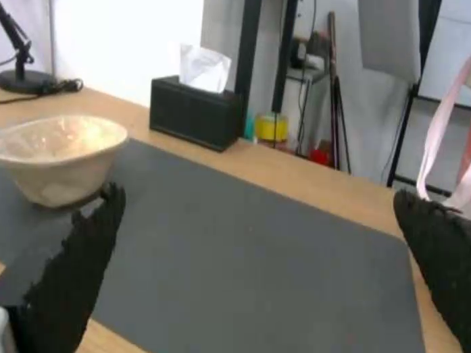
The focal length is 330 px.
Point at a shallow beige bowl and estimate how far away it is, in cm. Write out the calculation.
Pixel: (83, 142)
Edge pixels: (48, 118), (66, 204)
Apparent span = sqrt((66 - 48)^2 + (204 - 118)^2) = 88 px
True span ≈ 13.7 cm
Depth = focal length * true span / apparent span = 330 * 13.7 / 88 = 51.4 cm
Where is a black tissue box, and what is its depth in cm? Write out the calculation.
Pixel: (198, 116)
Edge pixels: (150, 99), (243, 127)
Apparent span = sqrt((243 - 150)^2 + (127 - 99)^2) = 97 px
True span ≈ 24.0 cm
Depth = focal length * true span / apparent span = 330 * 24.0 / 97 = 81.6 cm
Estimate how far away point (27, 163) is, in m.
0.387
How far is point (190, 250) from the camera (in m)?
0.449
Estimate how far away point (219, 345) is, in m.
0.334
